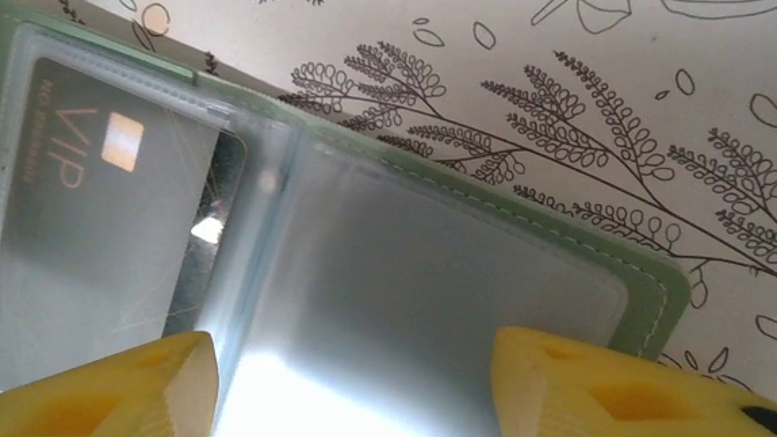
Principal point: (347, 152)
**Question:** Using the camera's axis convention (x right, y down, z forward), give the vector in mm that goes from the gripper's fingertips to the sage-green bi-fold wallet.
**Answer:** (-46, -26, 19)

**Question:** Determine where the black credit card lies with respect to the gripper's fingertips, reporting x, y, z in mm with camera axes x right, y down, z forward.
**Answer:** (-52, -28, 21)

